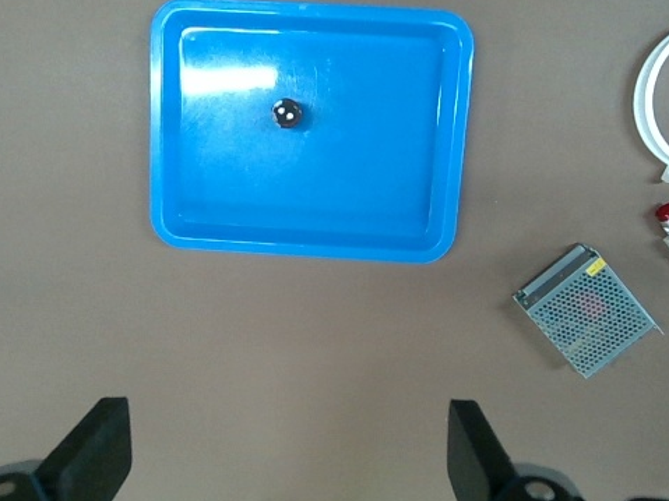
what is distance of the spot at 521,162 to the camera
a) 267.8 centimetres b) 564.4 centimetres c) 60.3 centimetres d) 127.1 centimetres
c
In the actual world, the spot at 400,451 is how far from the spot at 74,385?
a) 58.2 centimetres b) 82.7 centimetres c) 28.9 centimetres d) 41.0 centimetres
d
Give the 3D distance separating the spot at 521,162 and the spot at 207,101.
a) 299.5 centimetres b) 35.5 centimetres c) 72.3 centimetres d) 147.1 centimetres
b
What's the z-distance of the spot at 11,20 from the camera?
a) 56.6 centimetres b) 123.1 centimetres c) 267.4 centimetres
a
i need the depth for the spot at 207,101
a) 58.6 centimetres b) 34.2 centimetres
a
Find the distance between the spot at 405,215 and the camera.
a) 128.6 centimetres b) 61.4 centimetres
b
